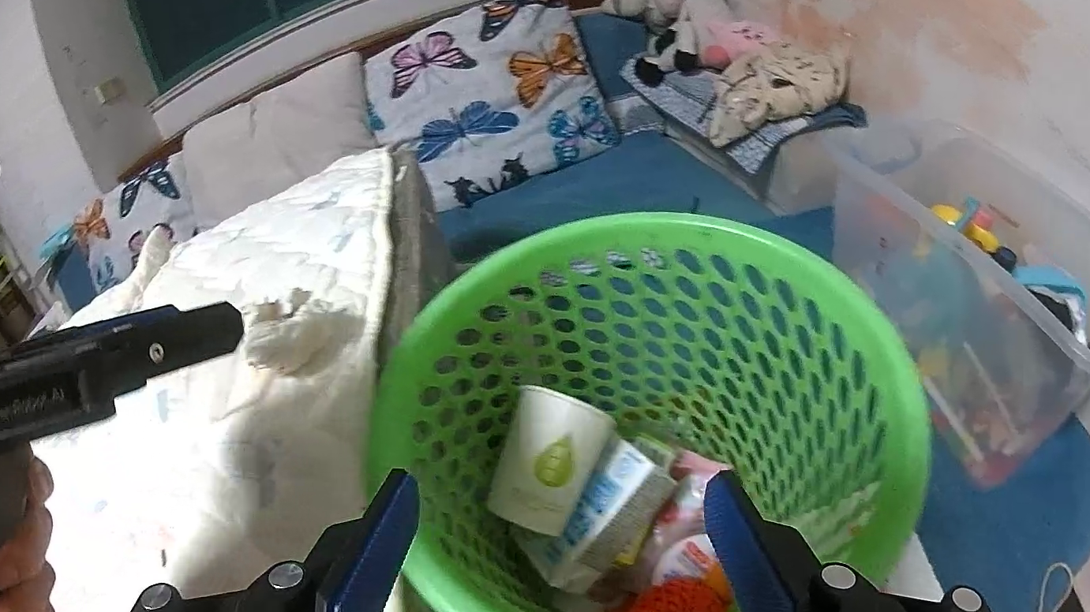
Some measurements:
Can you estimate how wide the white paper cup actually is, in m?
The width across the white paper cup works out to 0.055 meters.
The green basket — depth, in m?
From where the picture was taken, the green basket is about 0.334 meters away.
